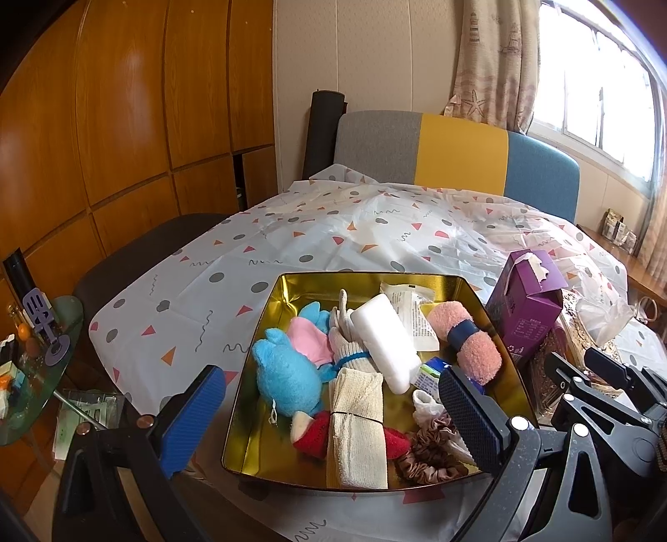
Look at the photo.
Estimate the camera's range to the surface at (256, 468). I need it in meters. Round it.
Approximately 0.19m.
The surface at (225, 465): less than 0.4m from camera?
Yep.
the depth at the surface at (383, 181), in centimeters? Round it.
Approximately 100cm.
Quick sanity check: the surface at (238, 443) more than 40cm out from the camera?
Nope.
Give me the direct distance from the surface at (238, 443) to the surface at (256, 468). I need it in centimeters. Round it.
Approximately 3cm.
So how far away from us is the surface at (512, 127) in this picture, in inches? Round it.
Approximately 30in.
